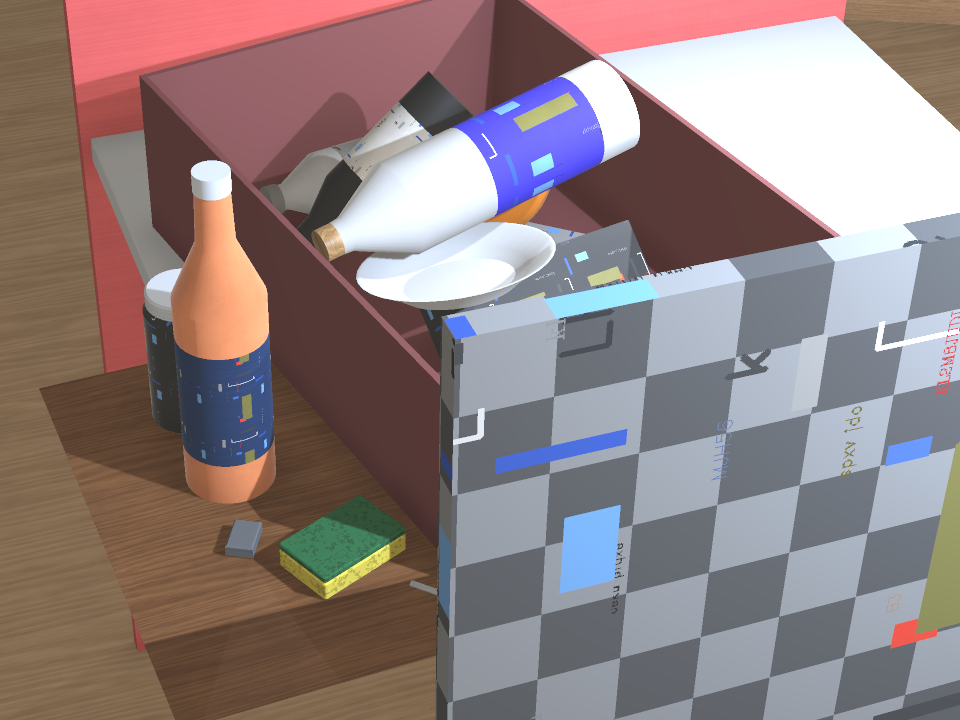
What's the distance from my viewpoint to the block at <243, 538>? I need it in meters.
Maybe 1.64 m.
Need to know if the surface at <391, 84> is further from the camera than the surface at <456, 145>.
Yes.
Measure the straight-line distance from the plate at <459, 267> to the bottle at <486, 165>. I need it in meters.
approx 0.09 m
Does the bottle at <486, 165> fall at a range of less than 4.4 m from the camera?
Yes.
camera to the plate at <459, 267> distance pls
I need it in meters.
It's 1.80 m away.
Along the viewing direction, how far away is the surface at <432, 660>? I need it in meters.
It's about 2.60 m away.
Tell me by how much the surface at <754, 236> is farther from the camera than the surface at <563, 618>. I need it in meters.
Something like 0.69 m.
